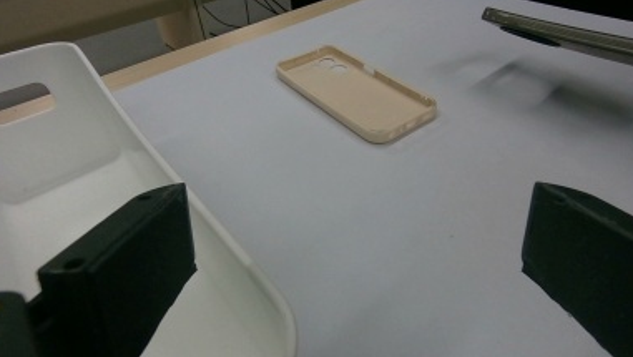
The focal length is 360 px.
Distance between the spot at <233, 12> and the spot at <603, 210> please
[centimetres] 236.0 cm.
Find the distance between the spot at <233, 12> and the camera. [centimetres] 213.9 cm.
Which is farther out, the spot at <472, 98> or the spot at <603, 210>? The spot at <472, 98>.
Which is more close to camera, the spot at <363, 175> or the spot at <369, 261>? The spot at <369, 261>.
